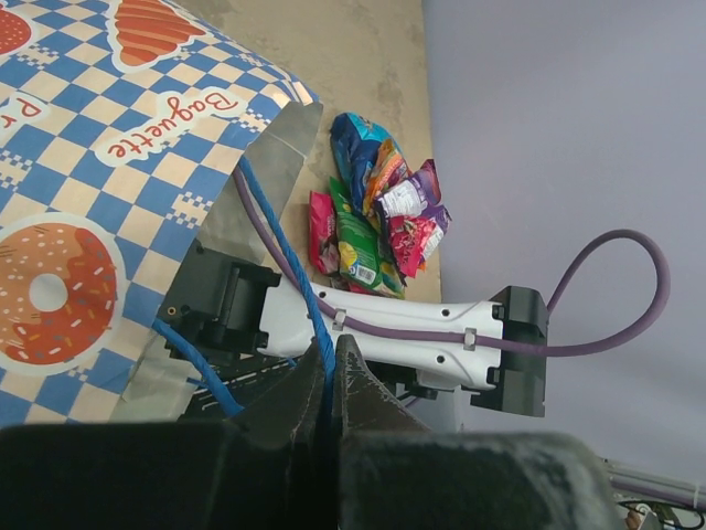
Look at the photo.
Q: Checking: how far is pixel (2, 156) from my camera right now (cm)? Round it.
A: Approx. 15 cm.
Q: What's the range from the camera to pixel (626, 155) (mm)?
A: Approx. 729 mm.
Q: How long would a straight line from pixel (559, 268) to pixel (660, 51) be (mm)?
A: Approx. 389 mm.
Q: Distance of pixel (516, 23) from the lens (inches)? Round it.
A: Approx. 33 in.
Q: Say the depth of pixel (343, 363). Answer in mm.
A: Approx. 111 mm.
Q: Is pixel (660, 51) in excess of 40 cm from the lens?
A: Yes.
